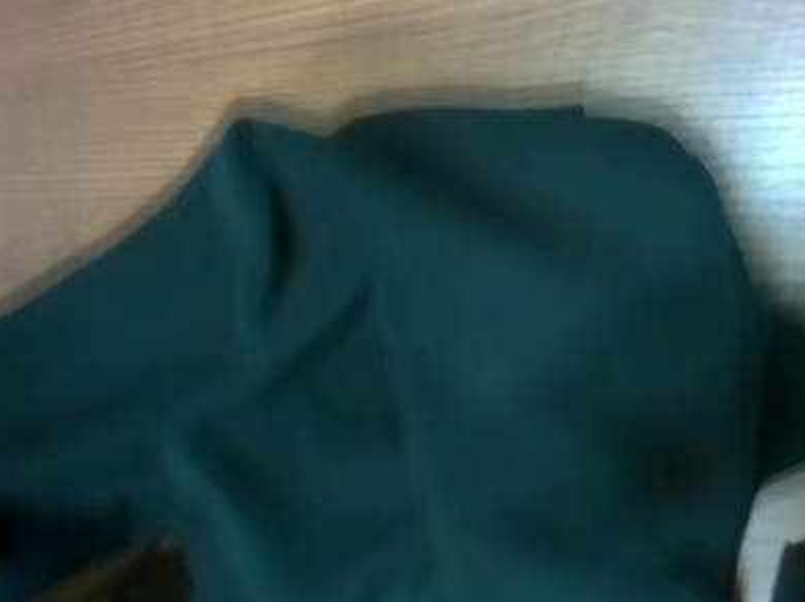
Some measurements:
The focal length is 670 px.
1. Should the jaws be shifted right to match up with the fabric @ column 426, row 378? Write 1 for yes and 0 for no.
0
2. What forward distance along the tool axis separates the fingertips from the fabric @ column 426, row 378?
0.159 m.
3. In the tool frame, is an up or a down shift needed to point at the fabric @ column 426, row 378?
Down.
